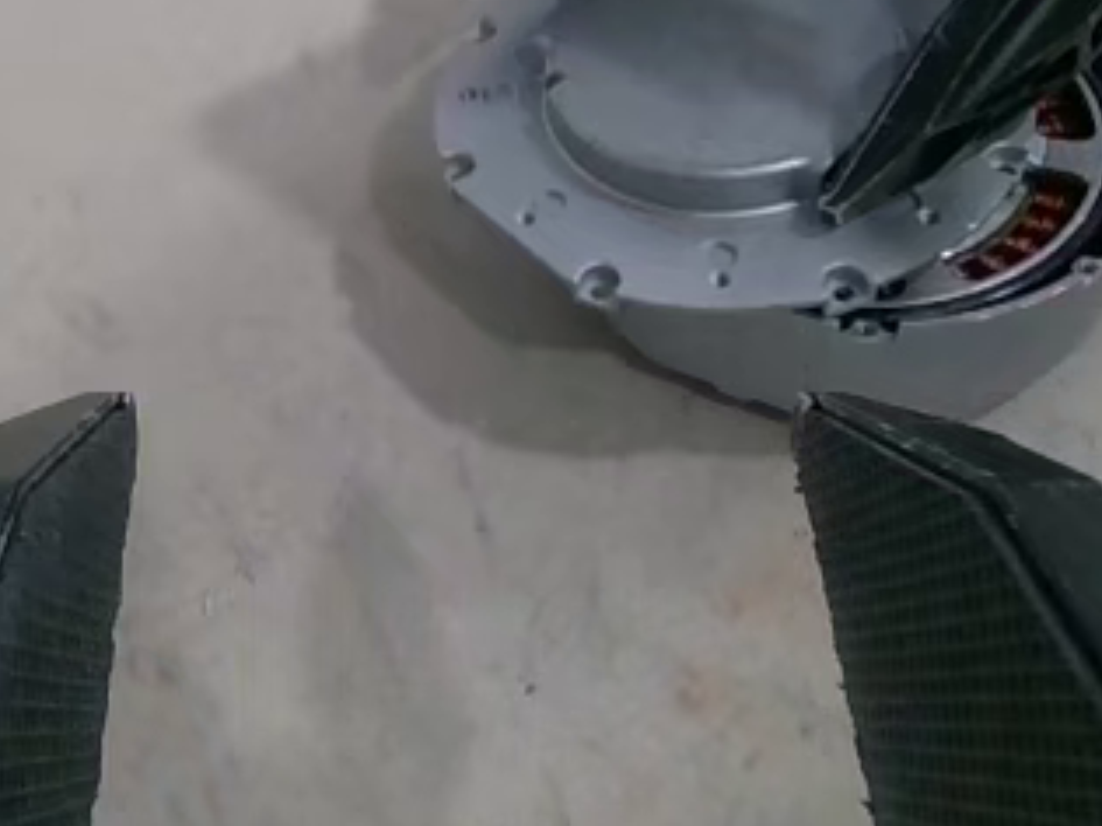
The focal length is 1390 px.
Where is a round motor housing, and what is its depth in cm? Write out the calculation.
Location: (645, 117)
Opposite edges: (484, 21), (1100, 306)
Apparent size = sqrt((1100 - 484)**2 + (306 - 21)**2) = 679 px
True size ~ 10.8 cm
Distance from the camera = focal length * true size / apparent size = 1390 * 10.8 / 679 = 22.1 cm
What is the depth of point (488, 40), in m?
0.24
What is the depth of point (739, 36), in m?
0.22
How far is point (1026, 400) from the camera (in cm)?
20.1
